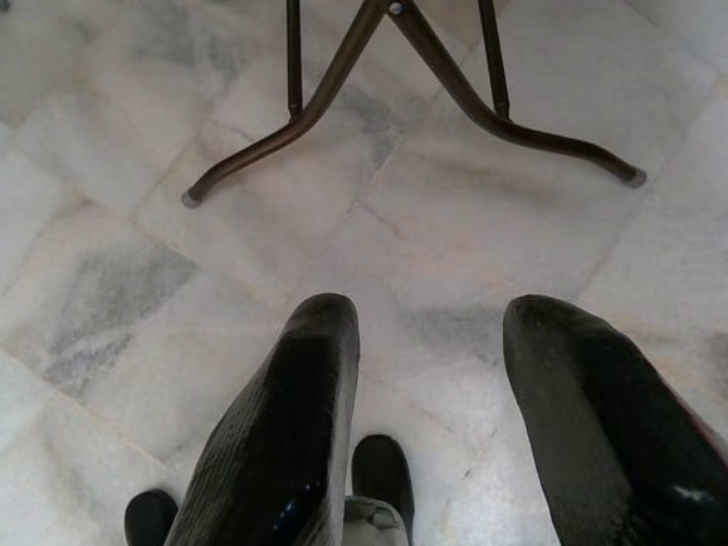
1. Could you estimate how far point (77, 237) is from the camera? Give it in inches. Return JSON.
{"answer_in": 30.5}
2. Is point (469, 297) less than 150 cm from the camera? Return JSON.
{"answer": true}
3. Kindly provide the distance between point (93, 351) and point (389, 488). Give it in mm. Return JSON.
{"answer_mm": 459}
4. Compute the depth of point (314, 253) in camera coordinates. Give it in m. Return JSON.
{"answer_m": 0.730}
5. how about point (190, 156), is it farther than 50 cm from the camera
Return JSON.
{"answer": true}
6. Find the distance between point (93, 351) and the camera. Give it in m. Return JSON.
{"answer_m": 0.719}
